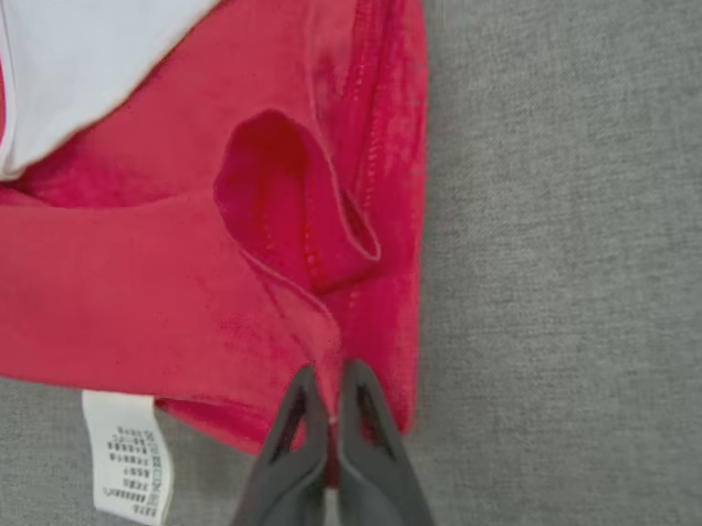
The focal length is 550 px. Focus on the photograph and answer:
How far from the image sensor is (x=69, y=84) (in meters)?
0.177

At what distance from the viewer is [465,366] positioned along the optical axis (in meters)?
0.130

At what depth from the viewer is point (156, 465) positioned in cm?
12.6

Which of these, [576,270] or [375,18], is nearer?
[576,270]

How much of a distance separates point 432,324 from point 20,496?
15.0cm

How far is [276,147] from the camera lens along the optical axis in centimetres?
13.0

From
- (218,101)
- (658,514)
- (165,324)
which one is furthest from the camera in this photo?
(218,101)

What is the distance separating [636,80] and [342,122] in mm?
69

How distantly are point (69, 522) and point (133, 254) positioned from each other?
9.2 cm

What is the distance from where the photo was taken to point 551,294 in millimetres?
128

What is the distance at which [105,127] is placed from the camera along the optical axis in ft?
0.577

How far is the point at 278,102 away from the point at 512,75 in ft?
0.204

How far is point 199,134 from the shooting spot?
6.48 inches

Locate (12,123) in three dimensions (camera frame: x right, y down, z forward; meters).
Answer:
(-0.110, -0.045, 0.177)

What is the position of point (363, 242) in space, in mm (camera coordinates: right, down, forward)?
(3, -5, 129)

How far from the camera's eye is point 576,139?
13.5 cm

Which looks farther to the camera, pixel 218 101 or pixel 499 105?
pixel 218 101

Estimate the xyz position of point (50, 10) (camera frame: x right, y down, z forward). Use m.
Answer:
(-0.098, -0.082, 0.182)

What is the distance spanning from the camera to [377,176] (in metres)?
0.137

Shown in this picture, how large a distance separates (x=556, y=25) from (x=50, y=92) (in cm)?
15.2

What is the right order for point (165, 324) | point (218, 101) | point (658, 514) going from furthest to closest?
point (218, 101) > point (165, 324) > point (658, 514)

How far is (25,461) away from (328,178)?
0.462 ft
